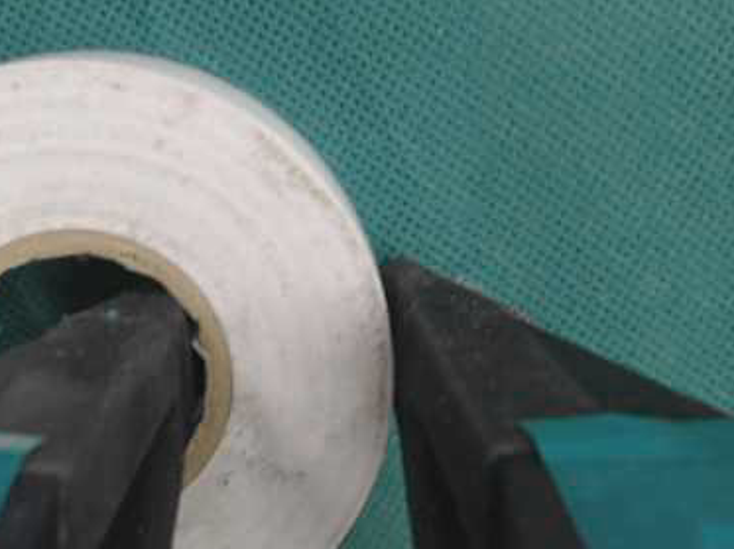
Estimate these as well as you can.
[request] In this picture, how far from the camera is the spot at (443, 449)?
[reply] 4.3 in
[request] Checking: how far is the spot at (365, 187) from my camera right now?
[reply] 6.3 in
[request] Which is farther out, the spot at (333, 445) or the spot at (540, 429)?
[reply] the spot at (333, 445)
[request] 7 in — is the spot at (243, 130) closer than that to the camera?
[reply] yes
[request] I need to know which of the spot at (14, 374) and the spot at (117, 178) is farther from the camera.
[reply] the spot at (117, 178)
